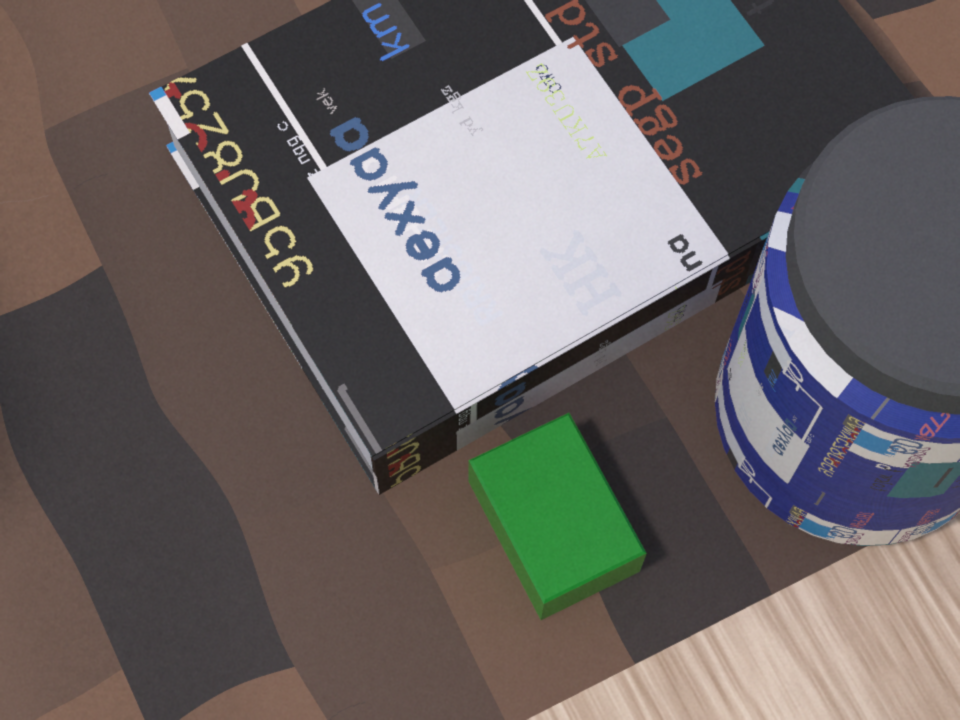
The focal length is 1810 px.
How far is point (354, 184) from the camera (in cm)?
49.3
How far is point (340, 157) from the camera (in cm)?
49.6
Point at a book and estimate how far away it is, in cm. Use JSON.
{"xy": [505, 187], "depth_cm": 49.3}
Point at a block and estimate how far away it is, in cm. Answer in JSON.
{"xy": [555, 516], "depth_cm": 47.2}
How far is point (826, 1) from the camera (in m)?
0.52
